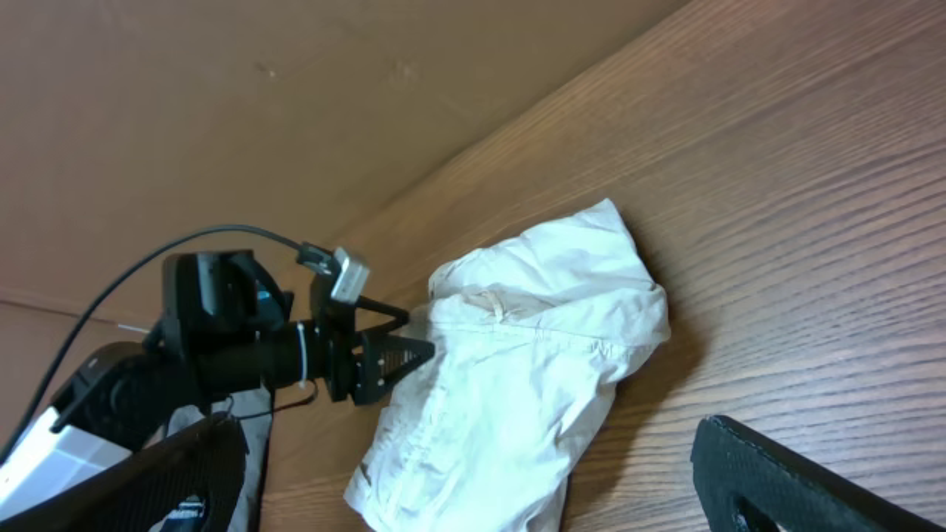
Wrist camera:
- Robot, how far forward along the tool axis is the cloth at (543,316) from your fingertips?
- 9.9 in.
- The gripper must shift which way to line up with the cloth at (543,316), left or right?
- Right.
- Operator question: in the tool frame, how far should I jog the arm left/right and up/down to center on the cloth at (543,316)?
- 2.2 in right, 4.8 in down.
